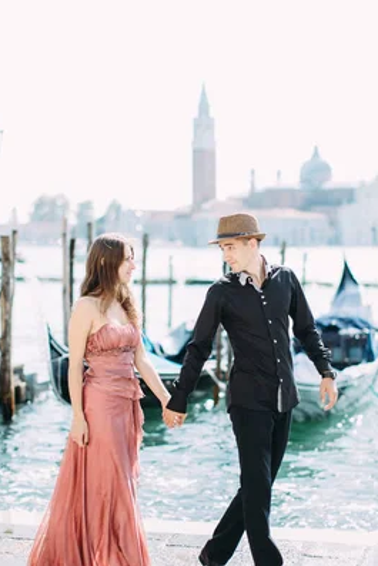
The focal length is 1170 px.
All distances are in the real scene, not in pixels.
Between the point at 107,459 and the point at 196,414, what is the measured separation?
9.11m

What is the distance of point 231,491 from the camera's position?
8028mm

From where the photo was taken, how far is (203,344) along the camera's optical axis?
10.9 feet

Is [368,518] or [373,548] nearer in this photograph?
[373,548]

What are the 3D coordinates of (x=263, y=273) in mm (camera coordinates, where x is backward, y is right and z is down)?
(-3339, 212, -28)

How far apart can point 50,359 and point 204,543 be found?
7.38 m

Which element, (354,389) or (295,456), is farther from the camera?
(354,389)

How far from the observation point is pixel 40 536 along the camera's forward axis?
3.36 metres

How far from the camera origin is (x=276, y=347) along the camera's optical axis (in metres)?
3.27

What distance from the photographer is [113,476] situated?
3324 mm

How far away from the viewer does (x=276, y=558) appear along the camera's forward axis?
3210mm

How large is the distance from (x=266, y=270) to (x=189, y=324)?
12.2 metres

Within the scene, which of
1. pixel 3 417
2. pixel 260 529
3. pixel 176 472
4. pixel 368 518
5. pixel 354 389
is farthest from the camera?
pixel 354 389

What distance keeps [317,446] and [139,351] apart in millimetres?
7129

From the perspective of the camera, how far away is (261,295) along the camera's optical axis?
3.29 metres

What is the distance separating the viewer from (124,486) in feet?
10.9

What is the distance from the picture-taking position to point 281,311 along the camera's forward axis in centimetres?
329

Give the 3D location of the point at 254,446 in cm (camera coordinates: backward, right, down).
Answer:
(-326, 18, 46)

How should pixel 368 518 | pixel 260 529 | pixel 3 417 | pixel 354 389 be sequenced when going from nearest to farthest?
pixel 260 529, pixel 368 518, pixel 3 417, pixel 354 389

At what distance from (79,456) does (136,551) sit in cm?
31

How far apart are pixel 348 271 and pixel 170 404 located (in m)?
13.3

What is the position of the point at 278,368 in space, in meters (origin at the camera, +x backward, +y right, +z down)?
(-3.26, 0.25, 0.24)

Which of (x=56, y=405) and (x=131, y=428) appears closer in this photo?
(x=131, y=428)
